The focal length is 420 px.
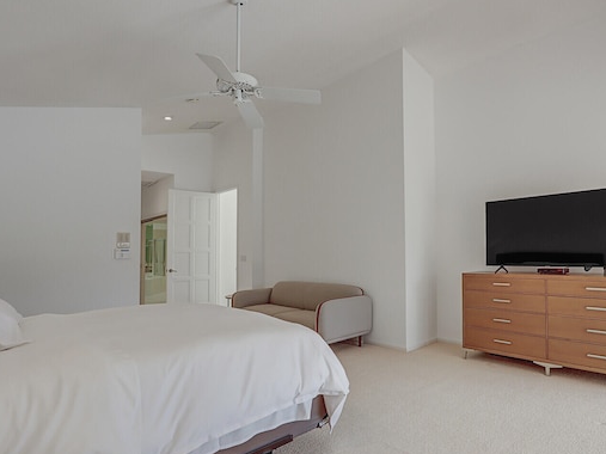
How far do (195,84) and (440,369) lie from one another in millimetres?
3924

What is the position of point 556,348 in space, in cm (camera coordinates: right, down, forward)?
(217, 104, 345)

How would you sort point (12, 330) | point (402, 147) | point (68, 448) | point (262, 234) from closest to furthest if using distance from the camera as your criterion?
point (68, 448)
point (12, 330)
point (402, 147)
point (262, 234)

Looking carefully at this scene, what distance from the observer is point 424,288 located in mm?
4749

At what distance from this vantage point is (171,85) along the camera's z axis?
4.76m

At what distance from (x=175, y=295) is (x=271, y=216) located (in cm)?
224

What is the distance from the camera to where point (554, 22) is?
388 cm

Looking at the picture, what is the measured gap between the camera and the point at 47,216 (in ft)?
16.2

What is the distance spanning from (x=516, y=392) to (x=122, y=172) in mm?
4821

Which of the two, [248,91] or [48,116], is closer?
[248,91]

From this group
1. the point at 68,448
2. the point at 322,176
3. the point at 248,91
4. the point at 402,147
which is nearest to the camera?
the point at 68,448

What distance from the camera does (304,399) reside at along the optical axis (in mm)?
2114

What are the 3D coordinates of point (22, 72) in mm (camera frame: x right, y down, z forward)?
(-2561, -1417, 4048)

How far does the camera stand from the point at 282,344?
2145 millimetres

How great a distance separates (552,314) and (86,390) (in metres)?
3.51

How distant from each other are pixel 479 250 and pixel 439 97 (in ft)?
6.36

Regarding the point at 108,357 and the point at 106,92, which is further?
the point at 106,92

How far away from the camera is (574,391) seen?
10.2 ft

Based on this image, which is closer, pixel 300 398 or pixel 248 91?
pixel 300 398

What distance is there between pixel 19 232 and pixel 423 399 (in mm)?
4516

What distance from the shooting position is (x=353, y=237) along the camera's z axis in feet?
16.7

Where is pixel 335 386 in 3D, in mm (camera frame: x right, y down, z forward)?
(173, 841, 2204)

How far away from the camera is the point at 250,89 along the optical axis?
3.17 meters
